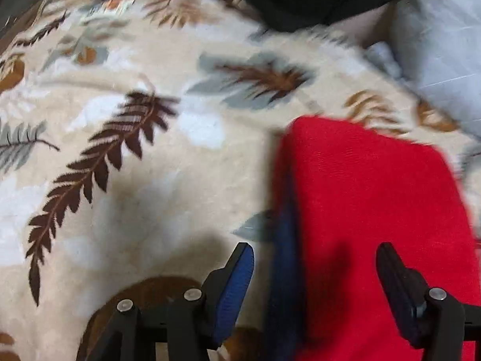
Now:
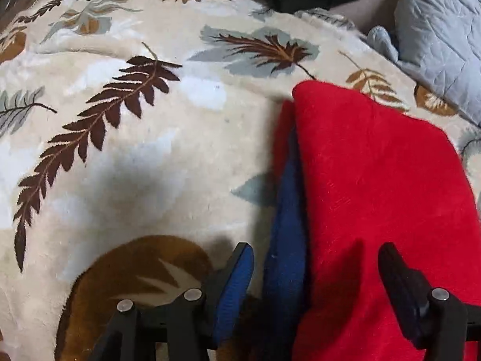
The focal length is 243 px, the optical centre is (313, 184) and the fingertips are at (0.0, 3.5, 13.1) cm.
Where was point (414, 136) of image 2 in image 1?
[412, 159]
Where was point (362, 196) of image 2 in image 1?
[359, 226]
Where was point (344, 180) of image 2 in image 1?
[341, 210]
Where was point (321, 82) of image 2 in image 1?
[316, 117]
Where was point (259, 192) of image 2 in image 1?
[259, 231]
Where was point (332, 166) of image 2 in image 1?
[329, 198]
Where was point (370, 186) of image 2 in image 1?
[367, 214]
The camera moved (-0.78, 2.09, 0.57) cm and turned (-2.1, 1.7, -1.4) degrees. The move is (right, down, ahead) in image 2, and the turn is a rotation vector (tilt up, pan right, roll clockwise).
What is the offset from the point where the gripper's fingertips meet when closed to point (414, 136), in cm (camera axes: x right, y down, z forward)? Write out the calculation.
In image 1: (412, 159)
Lens distortion: too large to triangulate
Estimated depth ≈ 21.0 cm
Right of the camera ≈ 9.4 cm
Down from the camera ≈ -4.4 cm
From the fingertips = (right, down, depth) - fingertips = (9.4, -4.4, 21.0) - (0.0, 3.5, 13.1) = (9.4, -7.9, 7.9) cm
Between the fingers? no
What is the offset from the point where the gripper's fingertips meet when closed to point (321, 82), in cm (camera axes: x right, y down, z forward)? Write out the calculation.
In image 1: (316, 117)
Lens distortion: too large to triangulate
Estimated depth ≈ 18.1 cm
Right of the camera ≈ 0.6 cm
Down from the camera ≈ -8.0 cm
From the fingertips = (right, down, depth) - fingertips = (0.6, -8.0, 18.1) - (0.0, 3.5, 13.1) = (0.6, -11.5, 5.0) cm
Between the fingers? no
